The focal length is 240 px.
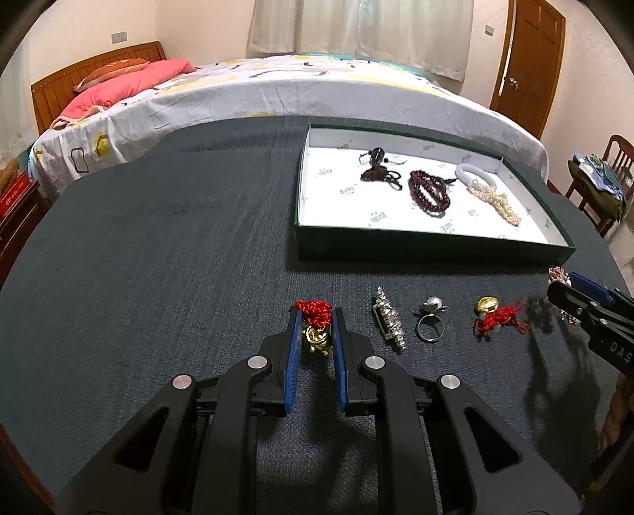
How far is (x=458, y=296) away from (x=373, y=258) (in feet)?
0.24

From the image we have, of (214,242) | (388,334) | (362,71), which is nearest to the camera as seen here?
(388,334)

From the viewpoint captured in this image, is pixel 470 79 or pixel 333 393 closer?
pixel 333 393

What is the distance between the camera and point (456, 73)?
4.133ft

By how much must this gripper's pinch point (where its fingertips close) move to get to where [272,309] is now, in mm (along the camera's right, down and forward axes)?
(-28, 0, 22)

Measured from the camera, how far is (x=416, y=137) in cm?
29.6

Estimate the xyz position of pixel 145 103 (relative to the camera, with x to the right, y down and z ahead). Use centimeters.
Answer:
(-46.4, -41.1, 43.8)

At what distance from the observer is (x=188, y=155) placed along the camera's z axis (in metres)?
0.30

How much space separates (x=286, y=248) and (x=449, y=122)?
52.3 cm

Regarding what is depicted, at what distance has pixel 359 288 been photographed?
166 mm

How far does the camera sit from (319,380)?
12.3cm

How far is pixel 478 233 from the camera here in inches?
8.32

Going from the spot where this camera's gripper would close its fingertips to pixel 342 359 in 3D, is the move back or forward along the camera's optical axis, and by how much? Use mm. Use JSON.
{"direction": "back", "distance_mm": 52}

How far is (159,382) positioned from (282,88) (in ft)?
1.82

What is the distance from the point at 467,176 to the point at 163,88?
3.282 ft

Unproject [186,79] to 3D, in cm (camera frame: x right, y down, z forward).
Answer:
(-53.4, -71.9, 69.6)

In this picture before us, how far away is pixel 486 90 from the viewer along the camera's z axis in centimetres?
134.3

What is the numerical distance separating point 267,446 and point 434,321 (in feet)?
0.43

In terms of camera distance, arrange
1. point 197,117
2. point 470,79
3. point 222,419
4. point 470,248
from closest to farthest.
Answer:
point 222,419
point 470,248
point 197,117
point 470,79

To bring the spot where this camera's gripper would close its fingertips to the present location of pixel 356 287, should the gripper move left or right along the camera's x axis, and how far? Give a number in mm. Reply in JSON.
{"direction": "right", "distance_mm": 27}

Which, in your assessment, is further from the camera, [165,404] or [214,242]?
[214,242]

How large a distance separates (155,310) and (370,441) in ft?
0.53

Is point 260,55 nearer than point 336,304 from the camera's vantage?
No

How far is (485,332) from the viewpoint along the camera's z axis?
0.465 ft

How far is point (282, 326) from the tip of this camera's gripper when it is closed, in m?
0.03

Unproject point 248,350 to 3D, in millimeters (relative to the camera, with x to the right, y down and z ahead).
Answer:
(-41, 55, 133)

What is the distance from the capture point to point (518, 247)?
0.530 ft
